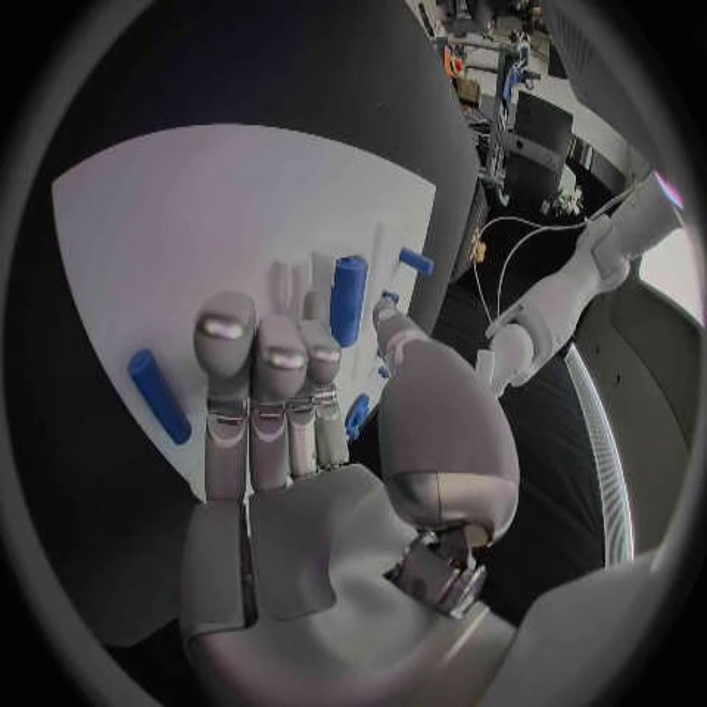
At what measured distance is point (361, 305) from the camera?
154mm

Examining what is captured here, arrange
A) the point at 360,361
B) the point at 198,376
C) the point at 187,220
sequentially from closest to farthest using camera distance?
1. the point at 187,220
2. the point at 198,376
3. the point at 360,361

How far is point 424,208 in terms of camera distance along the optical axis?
24.3 cm

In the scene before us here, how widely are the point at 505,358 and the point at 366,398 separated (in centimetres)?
24.9

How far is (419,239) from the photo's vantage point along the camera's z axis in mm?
267

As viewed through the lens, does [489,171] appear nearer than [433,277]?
No

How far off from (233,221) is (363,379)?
0.260 metres

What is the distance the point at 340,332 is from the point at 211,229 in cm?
10.8

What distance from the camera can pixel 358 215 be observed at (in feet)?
0.500

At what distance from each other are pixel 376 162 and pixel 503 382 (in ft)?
1.069

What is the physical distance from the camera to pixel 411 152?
0.173 m

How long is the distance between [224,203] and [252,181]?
0.018m

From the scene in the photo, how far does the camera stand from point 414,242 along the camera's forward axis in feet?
0.849

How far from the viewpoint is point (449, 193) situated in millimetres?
315

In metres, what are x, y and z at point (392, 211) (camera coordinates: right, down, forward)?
(0.047, -0.120, 0.186)

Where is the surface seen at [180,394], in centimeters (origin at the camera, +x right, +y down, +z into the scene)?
(-10.0, 2.0, 9.3)

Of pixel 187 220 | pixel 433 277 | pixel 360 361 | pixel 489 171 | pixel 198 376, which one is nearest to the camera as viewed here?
pixel 187 220

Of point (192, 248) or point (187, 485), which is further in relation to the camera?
point (187, 485)

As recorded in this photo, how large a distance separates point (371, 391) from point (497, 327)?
26.7 centimetres

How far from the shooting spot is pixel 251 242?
97 mm

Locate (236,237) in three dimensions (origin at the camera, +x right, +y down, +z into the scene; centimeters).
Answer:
(-5.9, -4.9, 8.9)

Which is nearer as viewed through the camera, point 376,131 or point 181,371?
point 181,371

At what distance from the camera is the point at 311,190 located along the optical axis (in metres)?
0.110
